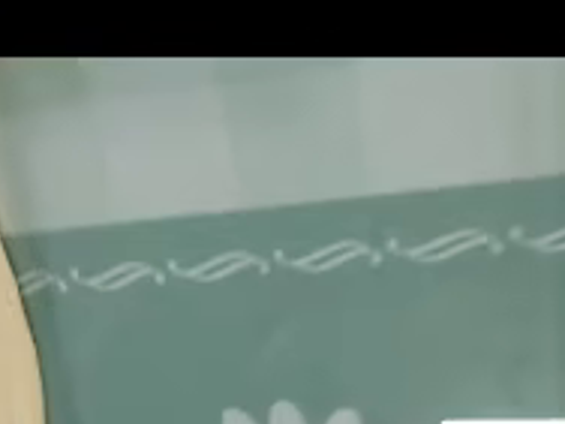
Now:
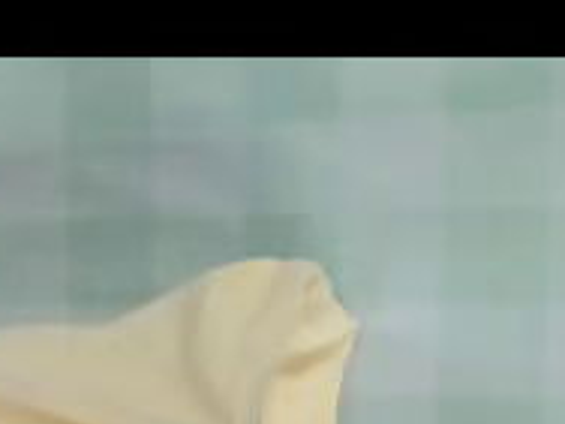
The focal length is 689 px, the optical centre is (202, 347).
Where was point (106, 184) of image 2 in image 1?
out of view
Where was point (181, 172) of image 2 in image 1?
out of view
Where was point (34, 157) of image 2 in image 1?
out of view
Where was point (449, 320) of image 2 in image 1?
out of view
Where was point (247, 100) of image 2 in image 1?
out of view
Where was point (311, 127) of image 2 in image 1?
out of view
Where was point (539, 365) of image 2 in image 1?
out of view
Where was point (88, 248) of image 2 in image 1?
out of view
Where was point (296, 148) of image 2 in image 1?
out of view
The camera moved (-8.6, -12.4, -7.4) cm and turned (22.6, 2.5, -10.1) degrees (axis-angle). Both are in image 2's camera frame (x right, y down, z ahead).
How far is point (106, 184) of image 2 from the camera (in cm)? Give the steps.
Match in image 1: out of view, so can't triangulate
Depth ≈ 31.0 cm
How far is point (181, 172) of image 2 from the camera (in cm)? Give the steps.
Match in image 1: out of view, so can't triangulate
Depth ≈ 30.4 cm
